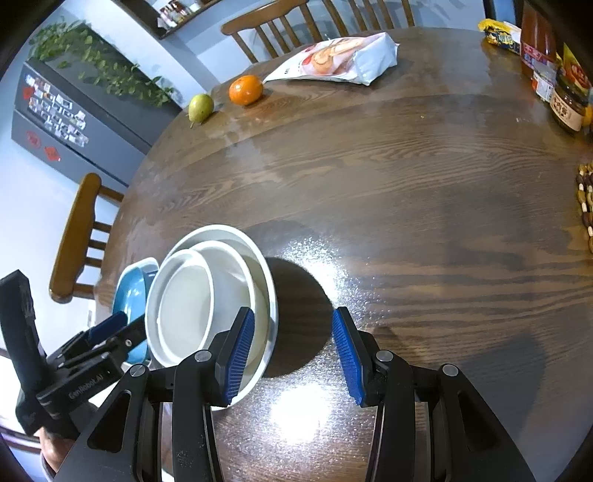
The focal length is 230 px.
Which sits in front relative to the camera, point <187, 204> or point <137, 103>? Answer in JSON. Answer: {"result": "point <187, 204>"}
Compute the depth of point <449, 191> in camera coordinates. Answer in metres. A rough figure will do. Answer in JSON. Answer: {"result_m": 0.15}
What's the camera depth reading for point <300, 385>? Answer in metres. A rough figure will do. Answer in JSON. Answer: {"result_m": 0.16}
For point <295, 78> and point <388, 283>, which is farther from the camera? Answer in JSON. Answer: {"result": "point <295, 78>"}
